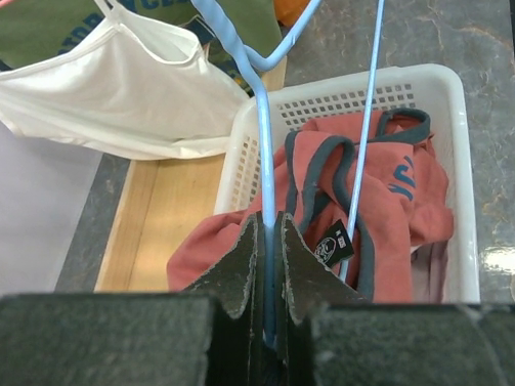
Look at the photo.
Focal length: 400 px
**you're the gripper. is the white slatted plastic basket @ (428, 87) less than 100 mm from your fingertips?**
No

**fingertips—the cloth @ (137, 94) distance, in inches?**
Approx. 13.9 in

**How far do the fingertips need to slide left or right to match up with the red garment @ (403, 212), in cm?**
11.0 cm right

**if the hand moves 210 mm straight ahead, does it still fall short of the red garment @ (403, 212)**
No

